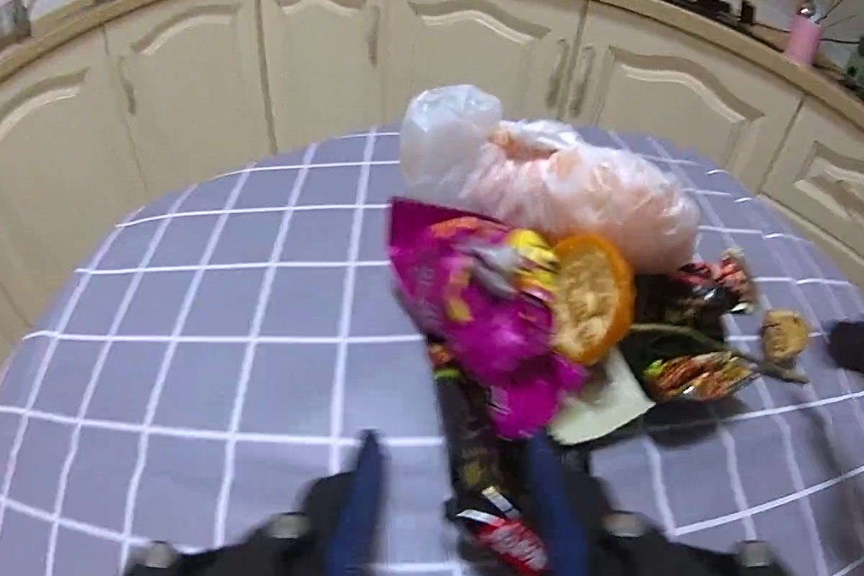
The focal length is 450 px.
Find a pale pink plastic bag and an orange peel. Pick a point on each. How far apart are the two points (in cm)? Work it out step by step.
Pale pink plastic bag: pixel (542, 187), depth: about 13.9 cm
Orange peel: pixel (595, 297), depth: about 12.2 cm
Gap in the image plane: about 3.9 cm
Depth gap = 13.9 - 12.2 = 1.7 cm
Distance = sqrt(gap in the image plane^2 + depth gap^2) = sqrt(3.9^2 + 1.7^2) = 4.3 cm
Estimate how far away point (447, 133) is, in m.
0.151
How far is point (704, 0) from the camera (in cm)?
65.0
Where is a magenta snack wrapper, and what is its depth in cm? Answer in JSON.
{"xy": [479, 307], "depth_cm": 12.7}
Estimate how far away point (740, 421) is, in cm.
14.4
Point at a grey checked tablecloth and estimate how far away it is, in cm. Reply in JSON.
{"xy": [160, 353], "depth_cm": 14.2}
